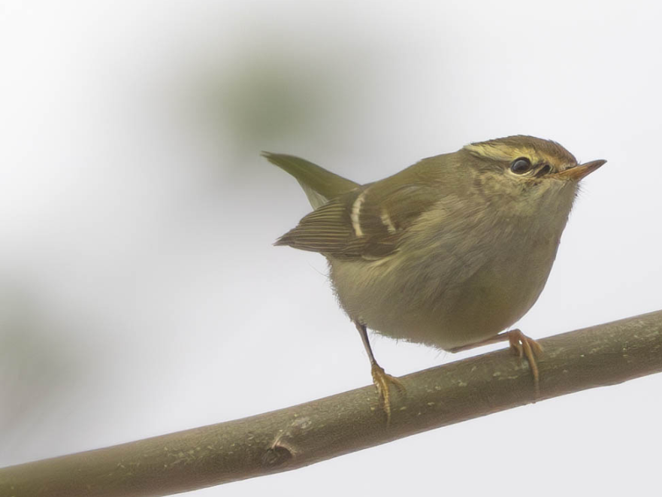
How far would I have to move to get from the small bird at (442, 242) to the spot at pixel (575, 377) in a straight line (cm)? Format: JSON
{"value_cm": 4.6}

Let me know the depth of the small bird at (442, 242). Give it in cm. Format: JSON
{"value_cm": 27.8}

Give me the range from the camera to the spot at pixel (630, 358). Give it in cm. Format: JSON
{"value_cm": 25.4}

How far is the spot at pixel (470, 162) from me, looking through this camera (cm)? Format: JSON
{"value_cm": 29.3}

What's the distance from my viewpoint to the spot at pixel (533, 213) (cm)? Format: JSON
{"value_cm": 27.2}

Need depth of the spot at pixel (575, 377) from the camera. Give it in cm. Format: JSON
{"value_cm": 25.7}

